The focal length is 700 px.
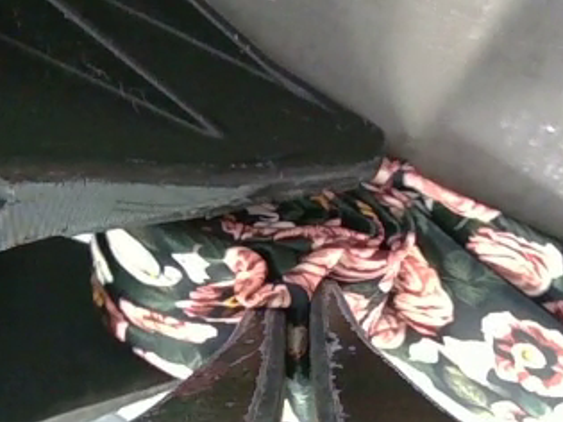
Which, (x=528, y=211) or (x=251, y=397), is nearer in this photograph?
(x=251, y=397)

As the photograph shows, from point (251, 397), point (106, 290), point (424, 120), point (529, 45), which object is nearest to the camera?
point (251, 397)

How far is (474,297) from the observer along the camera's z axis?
14.5 centimetres

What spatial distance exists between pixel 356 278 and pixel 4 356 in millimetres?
85

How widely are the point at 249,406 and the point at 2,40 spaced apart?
7.5cm

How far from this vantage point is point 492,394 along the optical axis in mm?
155

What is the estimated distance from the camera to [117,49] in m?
0.119

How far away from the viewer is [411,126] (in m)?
0.138

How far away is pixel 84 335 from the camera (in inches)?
6.79

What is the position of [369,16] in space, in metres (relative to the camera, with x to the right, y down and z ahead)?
(0.016, -0.035, 0.126)

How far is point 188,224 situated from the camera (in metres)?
0.136

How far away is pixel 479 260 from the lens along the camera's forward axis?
0.469 ft

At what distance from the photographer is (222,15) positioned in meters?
0.143

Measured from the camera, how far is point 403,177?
0.143m

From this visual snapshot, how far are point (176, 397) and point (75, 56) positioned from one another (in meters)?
0.063

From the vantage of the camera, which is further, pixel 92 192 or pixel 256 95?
pixel 256 95

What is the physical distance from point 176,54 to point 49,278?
0.255ft

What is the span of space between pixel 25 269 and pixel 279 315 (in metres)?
0.088

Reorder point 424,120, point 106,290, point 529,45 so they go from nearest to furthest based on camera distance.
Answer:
point 529,45
point 424,120
point 106,290

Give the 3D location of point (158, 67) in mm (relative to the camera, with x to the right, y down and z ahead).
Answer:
(-22, -25, 124)

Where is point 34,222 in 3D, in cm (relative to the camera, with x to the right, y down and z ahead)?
(-3.6, 0.2, 10.4)

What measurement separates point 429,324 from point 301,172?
0.167 ft

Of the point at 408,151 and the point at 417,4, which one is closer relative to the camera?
the point at 417,4
